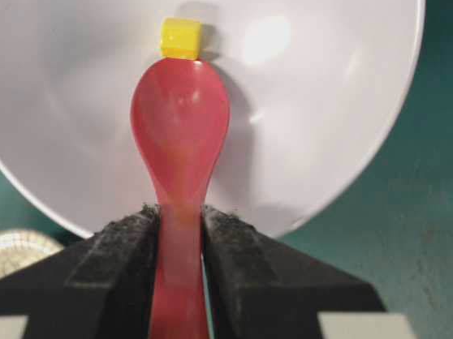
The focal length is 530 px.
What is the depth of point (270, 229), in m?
0.176
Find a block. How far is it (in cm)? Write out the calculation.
Pixel: (180, 38)
Edges: (160, 37), (200, 41)
Apparent span = √((200 − 160)² + (41 − 37)²) = 40 px
Actual span ≈ 1.6 cm
Depth = focal length × actual span ÷ apparent span = 530 × 1.6 ÷ 40 = 21.2 cm
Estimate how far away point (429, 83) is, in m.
0.218
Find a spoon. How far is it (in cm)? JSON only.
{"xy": [180, 118], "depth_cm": 18.8}
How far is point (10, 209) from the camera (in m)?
0.264
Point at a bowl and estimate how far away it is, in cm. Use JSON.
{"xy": [339, 150], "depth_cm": 17.8}
